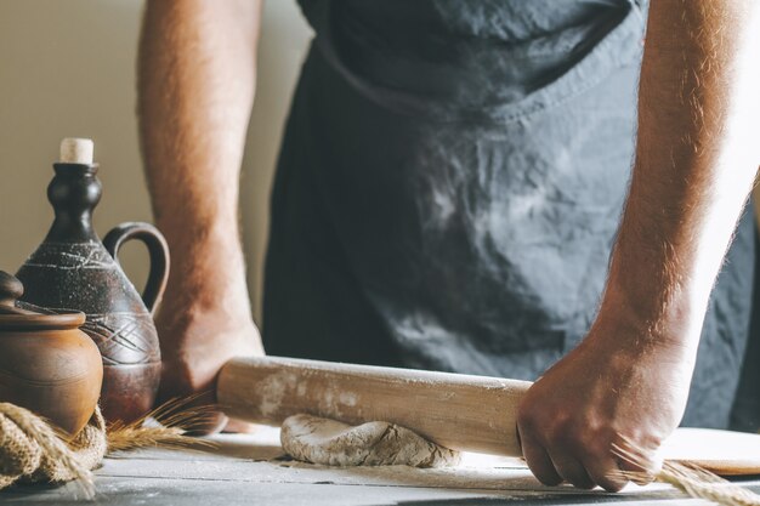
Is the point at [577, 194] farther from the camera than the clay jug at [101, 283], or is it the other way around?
point at [577, 194]
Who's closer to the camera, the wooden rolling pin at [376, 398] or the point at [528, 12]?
wooden rolling pin at [376, 398]
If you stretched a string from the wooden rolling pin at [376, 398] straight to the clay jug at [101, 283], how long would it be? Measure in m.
0.25
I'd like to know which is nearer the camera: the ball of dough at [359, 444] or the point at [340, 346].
ball of dough at [359, 444]
